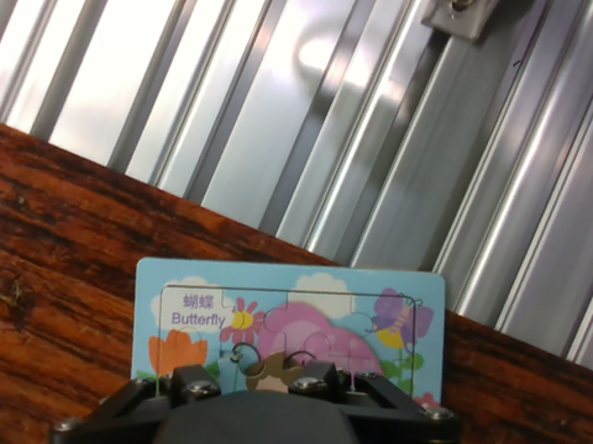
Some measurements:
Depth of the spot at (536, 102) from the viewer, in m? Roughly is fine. 0.28m.
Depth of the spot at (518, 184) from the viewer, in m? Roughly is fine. 0.28m.
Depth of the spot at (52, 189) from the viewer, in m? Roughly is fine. 0.26m.
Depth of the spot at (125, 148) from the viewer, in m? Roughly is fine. 0.27m.
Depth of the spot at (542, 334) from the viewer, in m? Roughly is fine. 0.28m.
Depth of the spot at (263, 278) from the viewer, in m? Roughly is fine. 0.27m.
